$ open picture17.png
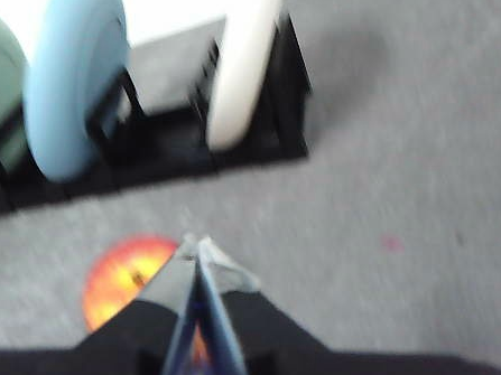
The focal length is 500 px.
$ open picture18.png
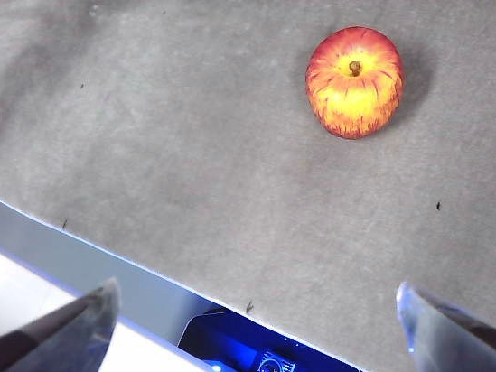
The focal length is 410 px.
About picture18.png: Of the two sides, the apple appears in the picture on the right.
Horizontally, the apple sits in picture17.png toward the left.
